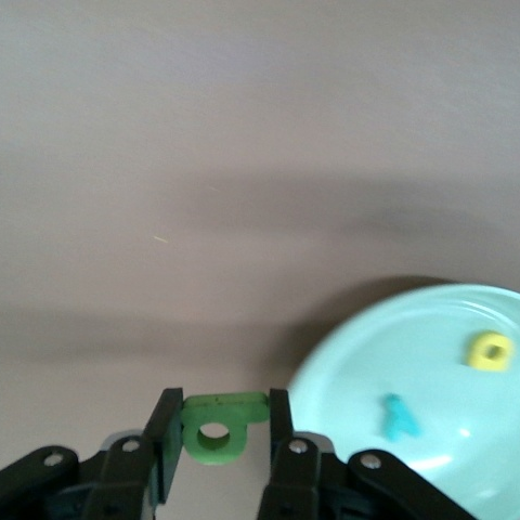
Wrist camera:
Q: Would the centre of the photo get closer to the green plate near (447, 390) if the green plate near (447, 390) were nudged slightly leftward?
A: yes
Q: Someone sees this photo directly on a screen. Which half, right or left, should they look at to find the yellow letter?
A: right
